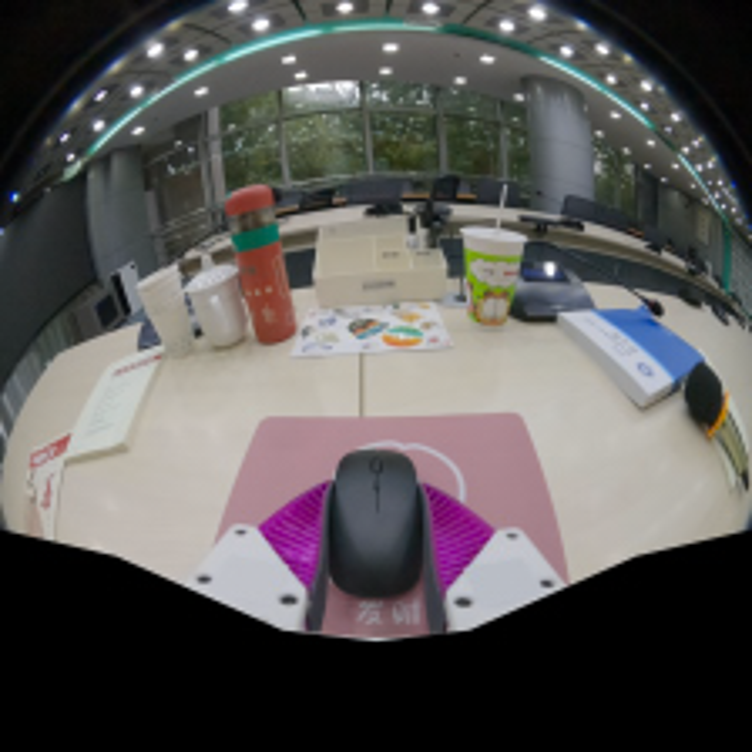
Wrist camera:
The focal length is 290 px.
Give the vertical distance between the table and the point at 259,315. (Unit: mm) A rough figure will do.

47 mm

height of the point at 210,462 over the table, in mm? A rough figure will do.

0 mm

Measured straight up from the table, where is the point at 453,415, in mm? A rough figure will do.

0 mm

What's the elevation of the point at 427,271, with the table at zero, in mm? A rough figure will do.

51 mm

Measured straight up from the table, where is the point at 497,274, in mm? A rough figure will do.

85 mm

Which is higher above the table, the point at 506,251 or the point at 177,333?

the point at 506,251

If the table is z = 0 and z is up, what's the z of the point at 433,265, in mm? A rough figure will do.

54 mm

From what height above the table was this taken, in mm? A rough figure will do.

204 mm

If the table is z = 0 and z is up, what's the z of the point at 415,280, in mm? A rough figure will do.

37 mm

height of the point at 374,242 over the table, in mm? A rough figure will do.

87 mm

